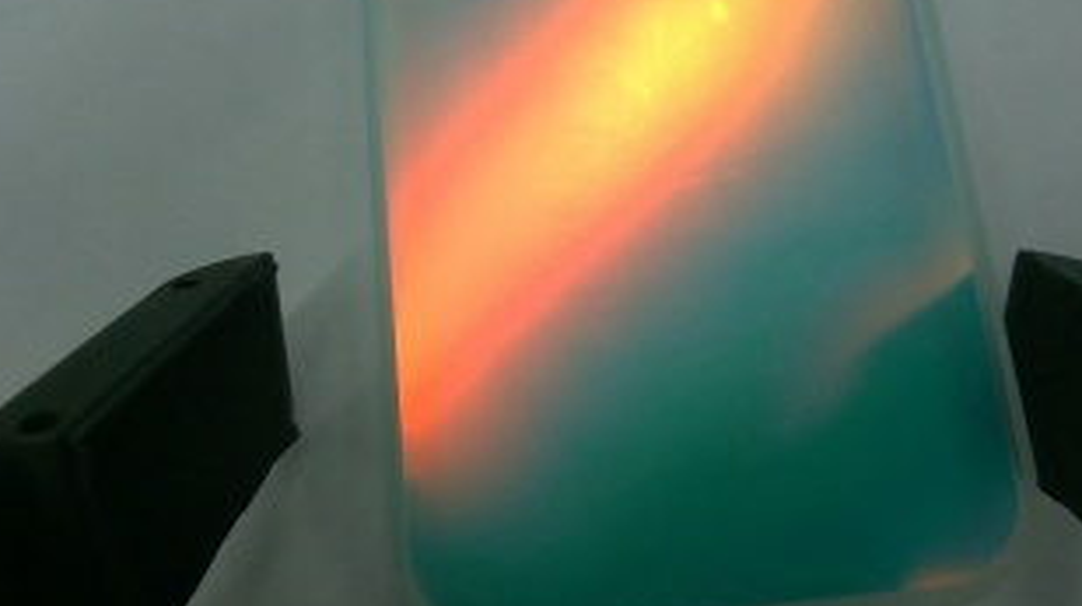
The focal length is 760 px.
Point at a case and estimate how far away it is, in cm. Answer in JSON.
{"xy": [674, 243], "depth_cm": 9.2}
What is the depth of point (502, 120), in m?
0.111
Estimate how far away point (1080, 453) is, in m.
0.077
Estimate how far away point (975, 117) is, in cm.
10.9
